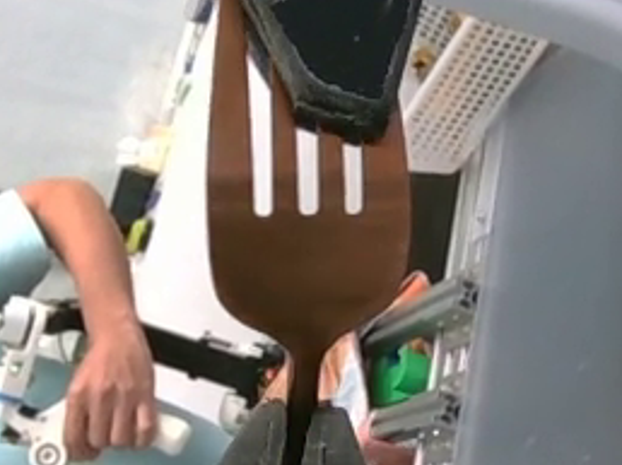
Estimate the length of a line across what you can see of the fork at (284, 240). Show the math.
Physical span: about 2.7 cm
Opposite edges: (208, 240), (408, 240)
Span in pixels = 408 - 208 = 200 px
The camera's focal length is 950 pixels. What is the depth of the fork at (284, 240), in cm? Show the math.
Distance from the camera = focal length * physical span / span in pixels = 950 * 2.7 / 200 = 12.8 cm
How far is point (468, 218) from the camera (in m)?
1.027
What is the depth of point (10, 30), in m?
2.753
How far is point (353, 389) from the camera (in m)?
1.098
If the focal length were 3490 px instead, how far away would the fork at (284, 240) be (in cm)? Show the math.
Distance from the camera = focal length * physical span / span in pixels = 3490 * 2.7 / 200 = 47.1 cm
